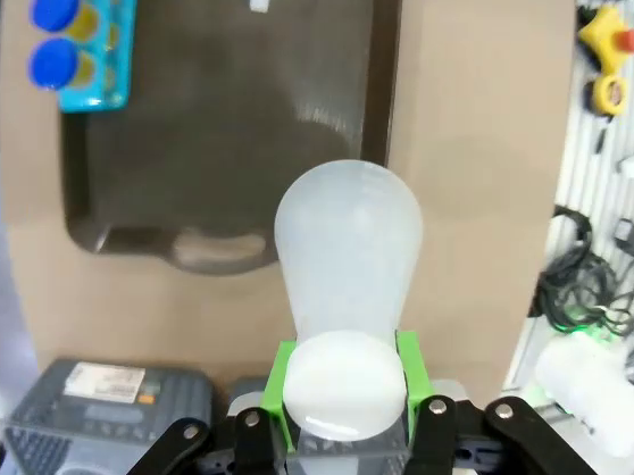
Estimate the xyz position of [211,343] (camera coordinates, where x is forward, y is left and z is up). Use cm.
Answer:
(42.0, 11.2, -11.3)

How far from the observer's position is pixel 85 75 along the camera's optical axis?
9.93 inches

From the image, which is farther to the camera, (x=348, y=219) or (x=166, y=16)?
(x=166, y=16)

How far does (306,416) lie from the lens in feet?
0.371

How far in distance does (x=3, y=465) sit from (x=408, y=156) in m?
1.662

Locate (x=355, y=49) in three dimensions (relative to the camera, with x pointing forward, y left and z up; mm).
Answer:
(337, -34, 165)

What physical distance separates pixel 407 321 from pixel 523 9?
0.357 meters

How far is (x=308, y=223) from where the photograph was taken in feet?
0.602

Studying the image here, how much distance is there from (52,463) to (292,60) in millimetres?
507

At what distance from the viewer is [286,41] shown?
1.074 feet

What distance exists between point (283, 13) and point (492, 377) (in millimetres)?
488

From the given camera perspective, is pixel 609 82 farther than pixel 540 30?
Yes

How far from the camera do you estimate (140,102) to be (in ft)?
1.075

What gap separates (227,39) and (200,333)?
29.0 centimetres

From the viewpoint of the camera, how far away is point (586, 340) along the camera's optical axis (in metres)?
0.601

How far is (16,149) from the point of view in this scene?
32.2 cm

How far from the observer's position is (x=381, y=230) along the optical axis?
0.583ft

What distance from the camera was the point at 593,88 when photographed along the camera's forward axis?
1.622ft

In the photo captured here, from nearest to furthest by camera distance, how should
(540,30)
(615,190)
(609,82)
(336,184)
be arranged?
(336,184) → (540,30) → (609,82) → (615,190)

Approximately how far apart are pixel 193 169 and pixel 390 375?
292mm

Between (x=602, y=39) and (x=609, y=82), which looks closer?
(x=602, y=39)

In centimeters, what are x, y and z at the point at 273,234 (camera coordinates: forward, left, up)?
(38.3, 4.1, 0.3)

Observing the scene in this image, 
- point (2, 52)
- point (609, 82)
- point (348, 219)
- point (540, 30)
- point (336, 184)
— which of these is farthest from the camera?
point (609, 82)
